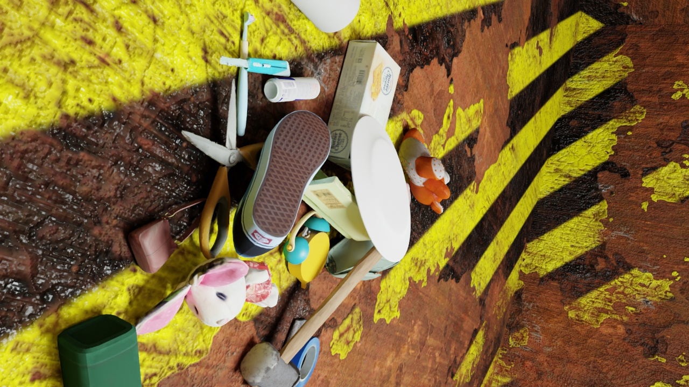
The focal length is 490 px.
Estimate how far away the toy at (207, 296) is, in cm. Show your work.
Edge pixels: (135, 326), (270, 276)
Actual span across the line of sight ≈ 17.9 cm
Apparent span = sqrt((270 - 135)^2 + (326 - 276)^2) = 144 px
Depth = focal length * actual span / apparent span = 490 * 17.9 / 144 = 60.9 cm
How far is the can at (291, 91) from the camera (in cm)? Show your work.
Edge pixels: (263, 90), (320, 88)
Actual span across the line of sight ≈ 8.1 cm
Apparent span = sqrt((320 - 263)^2 + (90 - 88)^2) = 57 px
Depth = focal length * actual span / apparent span = 490 * 8.1 / 57 = 69.6 cm
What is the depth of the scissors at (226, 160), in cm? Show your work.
Edge pixels: (233, 80), (206, 258)
Actual span across the line of sight ≈ 23.1 cm
Apparent span = sqrt((233 - 206)^2 + (258 - 80)^2) = 180 px
Depth = focal length * actual span / apparent span = 490 * 23.1 / 180 = 62.9 cm
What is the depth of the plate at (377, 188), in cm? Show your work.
Edge pixels: (361, 117), (401, 259)
Actual span across the line of sight ≈ 24.2 cm
Apparent span = sqrt((401 - 361)^2 + (259 - 117)^2) = 148 px
Depth = focal length * actual span / apparent span = 490 * 24.2 / 148 = 80.1 cm
